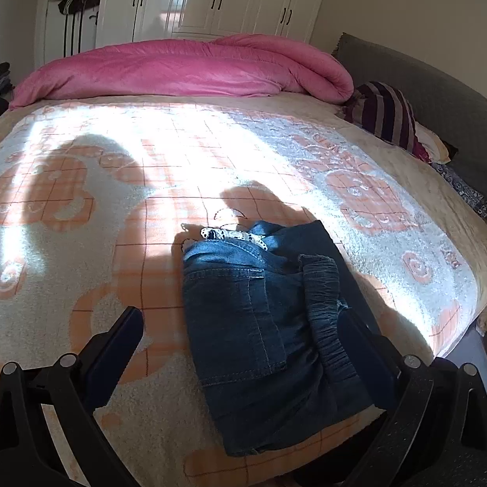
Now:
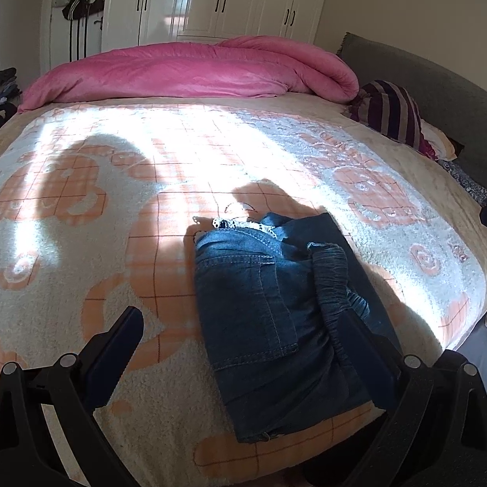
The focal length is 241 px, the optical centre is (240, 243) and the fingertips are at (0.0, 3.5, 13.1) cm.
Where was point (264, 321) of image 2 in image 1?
[252, 339]
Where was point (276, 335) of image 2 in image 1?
[265, 353]
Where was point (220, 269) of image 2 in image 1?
[207, 282]
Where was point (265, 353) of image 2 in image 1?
[253, 371]
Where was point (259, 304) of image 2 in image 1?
[248, 320]
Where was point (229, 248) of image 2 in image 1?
[217, 261]
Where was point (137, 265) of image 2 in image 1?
[124, 275]
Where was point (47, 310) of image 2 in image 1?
[35, 321]
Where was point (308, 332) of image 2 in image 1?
[298, 348]
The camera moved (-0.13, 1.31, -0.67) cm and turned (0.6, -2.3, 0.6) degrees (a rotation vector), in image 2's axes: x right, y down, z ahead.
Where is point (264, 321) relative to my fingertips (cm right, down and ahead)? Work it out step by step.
In image 1: (252, 339)
Lens distortion: too large to triangulate
Depth by eye ≈ 17.3 cm
Right of the camera ≈ 1.8 cm
Down from the camera ≈ 5.8 cm
From the fingertips = (right, down, depth) − fingertips = (1.8, 5.8, 17.3) − (0.0, 3.5, 13.1) = (1.8, 2.3, 4.2) cm
Between the fingers? no
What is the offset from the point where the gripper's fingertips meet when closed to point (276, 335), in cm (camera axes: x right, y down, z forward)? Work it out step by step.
In image 1: (265, 353)
Lens distortion: too large to triangulate
Depth by eye ≈ 16.4 cm
Right of the camera ≈ 2.6 cm
Down from the camera ≈ 6.7 cm
From the fingertips = (right, down, depth) − fingertips = (2.6, 6.7, 16.4) − (0.0, 3.5, 13.1) = (2.6, 3.2, 3.3) cm
Between the fingers? no
